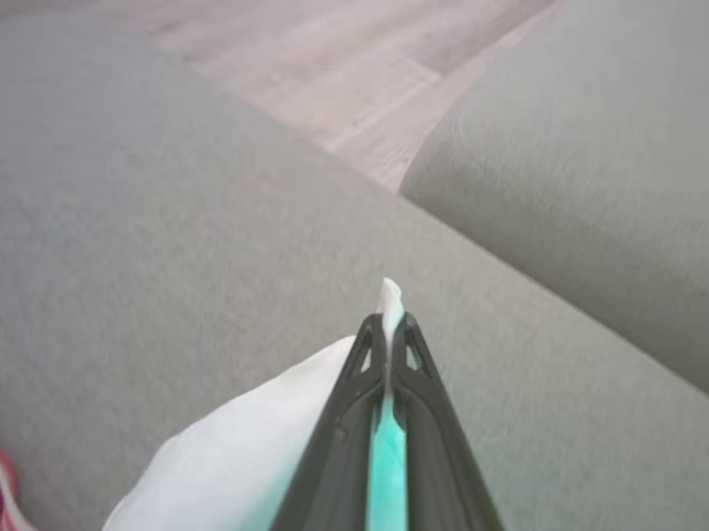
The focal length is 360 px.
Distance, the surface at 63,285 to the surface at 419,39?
About 132.7 cm
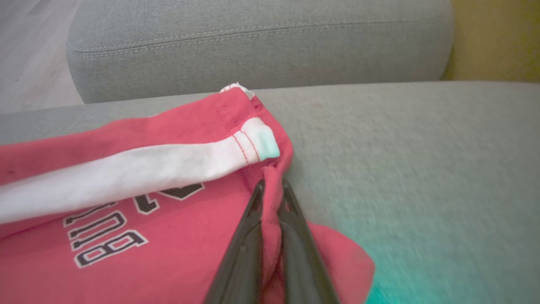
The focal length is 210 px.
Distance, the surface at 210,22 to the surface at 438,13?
About 29.6 cm
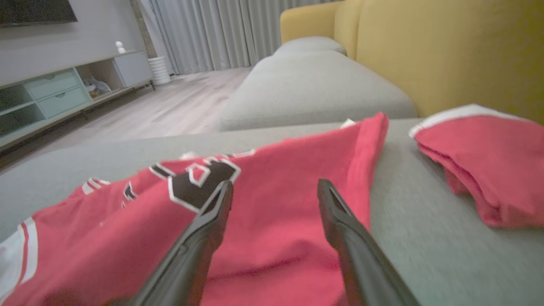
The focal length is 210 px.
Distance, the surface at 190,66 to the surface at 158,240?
About 404.4 cm
